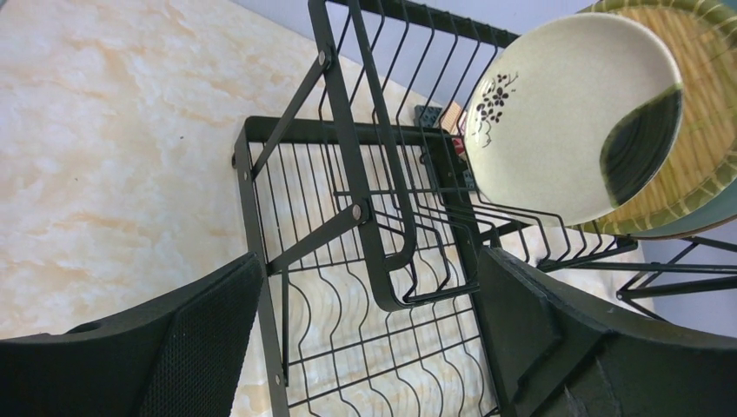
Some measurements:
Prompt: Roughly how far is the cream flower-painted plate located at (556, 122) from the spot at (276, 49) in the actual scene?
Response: 37.7cm.

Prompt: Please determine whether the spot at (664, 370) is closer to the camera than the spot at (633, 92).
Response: Yep.

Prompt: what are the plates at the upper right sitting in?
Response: The black wire rack

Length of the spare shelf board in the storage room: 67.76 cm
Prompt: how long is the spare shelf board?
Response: The spare shelf board is 67.76 cm long.

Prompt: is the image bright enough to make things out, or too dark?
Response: Bright enough

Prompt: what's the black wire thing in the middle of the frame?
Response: It's a metal dish rack.

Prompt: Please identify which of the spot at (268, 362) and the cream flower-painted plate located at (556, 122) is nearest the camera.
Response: The cream flower-painted plate located at (556, 122).

